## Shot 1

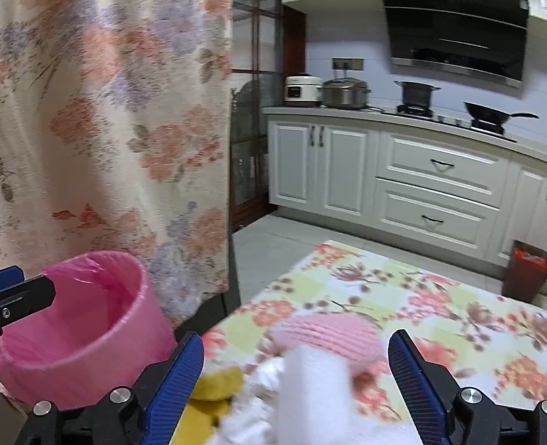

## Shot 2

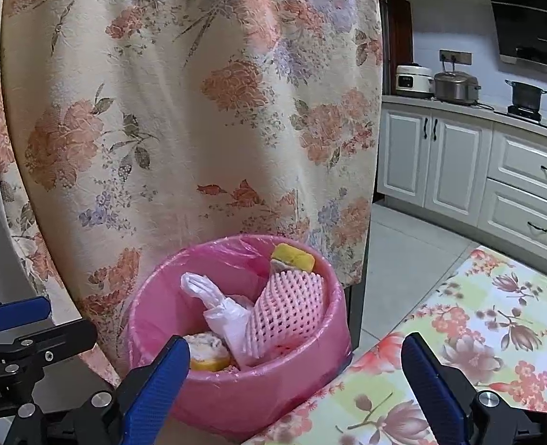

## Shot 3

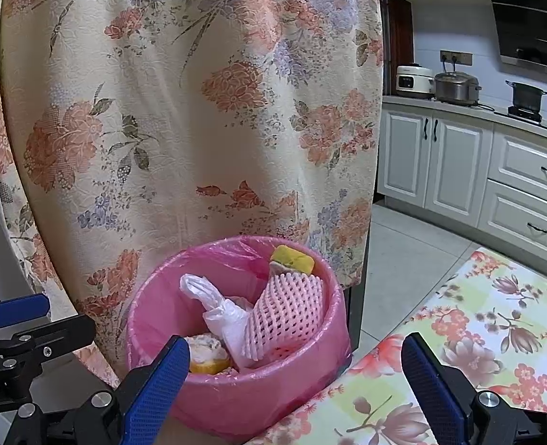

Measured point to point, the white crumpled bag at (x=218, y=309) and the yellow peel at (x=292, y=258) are 0.132 m apart.
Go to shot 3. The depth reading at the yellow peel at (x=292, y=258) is 0.340 m.
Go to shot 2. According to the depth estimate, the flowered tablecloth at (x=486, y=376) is 0.229 m from the camera.
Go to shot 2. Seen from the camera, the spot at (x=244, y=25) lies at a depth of 0.319 m.
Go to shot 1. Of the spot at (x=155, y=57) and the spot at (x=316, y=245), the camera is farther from the spot at (x=316, y=245).
